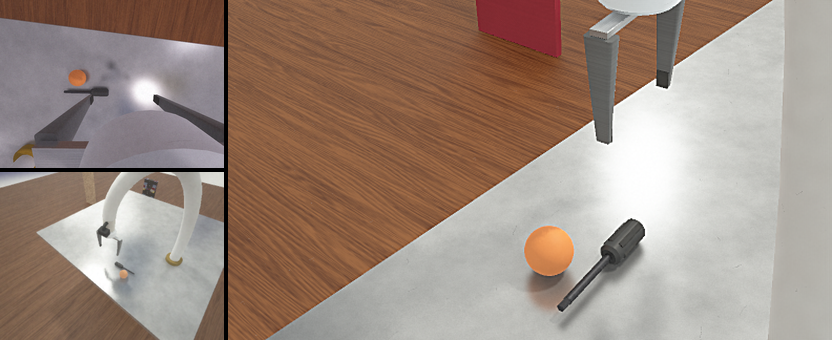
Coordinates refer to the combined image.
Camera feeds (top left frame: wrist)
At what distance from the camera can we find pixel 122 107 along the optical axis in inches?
10.84

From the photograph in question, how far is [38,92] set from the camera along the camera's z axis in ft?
0.87

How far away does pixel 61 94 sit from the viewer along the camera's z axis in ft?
0.87

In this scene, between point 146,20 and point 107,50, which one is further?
point 146,20

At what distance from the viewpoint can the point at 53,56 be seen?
0.807 ft

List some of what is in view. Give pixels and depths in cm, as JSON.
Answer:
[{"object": "screwdriver", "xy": [92, 91], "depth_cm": 24.4}, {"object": "ball", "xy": [77, 77], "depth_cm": 21.6}]

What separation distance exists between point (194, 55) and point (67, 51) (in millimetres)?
340

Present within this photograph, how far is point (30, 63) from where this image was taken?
249 mm

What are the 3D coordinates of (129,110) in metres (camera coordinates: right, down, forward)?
(0.054, 0.081, 0.278)

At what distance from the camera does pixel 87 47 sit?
0.796 feet

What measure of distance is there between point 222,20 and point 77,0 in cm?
154.5

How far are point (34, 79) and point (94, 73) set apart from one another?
169mm

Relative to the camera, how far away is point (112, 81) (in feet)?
0.85

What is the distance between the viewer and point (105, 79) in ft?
0.85

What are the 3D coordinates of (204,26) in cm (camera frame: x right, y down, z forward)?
(99.5, -61.9, 98.8)

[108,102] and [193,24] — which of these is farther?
[193,24]

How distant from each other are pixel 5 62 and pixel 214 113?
0.62 meters

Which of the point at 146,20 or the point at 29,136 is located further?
the point at 146,20
